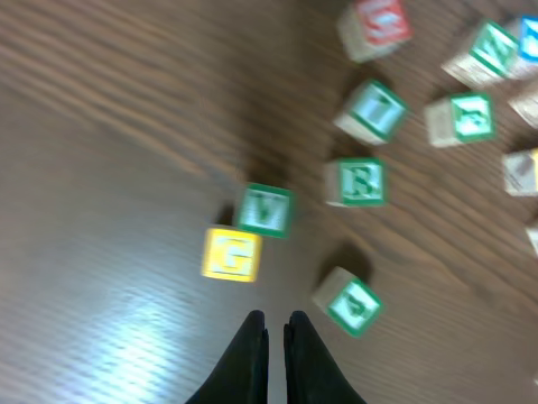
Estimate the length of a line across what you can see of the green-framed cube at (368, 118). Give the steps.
Physical size: about 3.7 cm
Endpoints: (356, 138), (388, 90)
Size in the image = sqrt((388 - 356)^2 + (138 - 90)^2) = 58 px
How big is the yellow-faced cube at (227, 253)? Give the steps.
Physical size: about 3.3 cm
Endpoints: (205, 251), (259, 258)
Size in the image = sqrt((259 - 205)^2 + (258 - 251)^2) = 54 px
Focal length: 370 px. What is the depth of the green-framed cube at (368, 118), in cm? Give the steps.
Depth = focal length * physical size / size in the image = 370 * 3.7 / 58 = 23.6 cm
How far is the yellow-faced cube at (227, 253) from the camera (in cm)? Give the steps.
Depth = focal length * physical size / size in the image = 370 * 3.3 / 54 = 22.6 cm
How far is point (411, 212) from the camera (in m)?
0.27
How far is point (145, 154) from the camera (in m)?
0.24
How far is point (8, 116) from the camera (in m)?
0.23
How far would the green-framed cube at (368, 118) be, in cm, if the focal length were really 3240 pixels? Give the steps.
Depth = focal length * physical size / size in the image = 3240 * 3.7 / 58 = 206.7 cm
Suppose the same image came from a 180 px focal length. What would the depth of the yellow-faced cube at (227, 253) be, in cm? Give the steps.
Depth = focal length * physical size / size in the image = 180 * 3.3 / 54 = 11.0 cm
